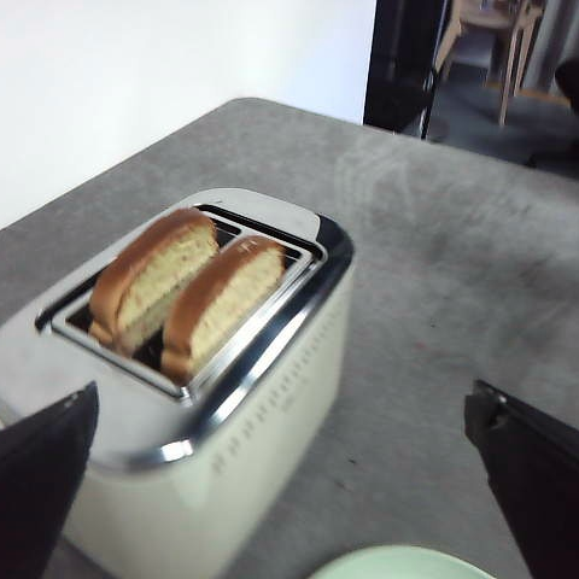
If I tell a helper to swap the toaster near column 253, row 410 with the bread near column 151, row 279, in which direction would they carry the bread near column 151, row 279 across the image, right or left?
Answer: Right.
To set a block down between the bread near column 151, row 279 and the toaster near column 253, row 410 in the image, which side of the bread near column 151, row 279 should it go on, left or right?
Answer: Right.
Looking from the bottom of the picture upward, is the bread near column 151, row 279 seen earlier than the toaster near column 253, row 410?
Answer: No.
